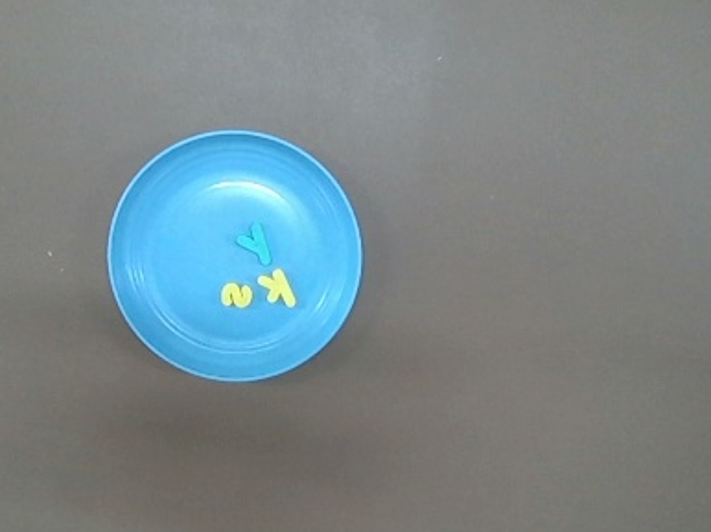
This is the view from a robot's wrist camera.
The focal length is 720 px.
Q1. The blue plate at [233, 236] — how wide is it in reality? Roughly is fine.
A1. 20 cm

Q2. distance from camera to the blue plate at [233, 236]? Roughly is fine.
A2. 57 cm

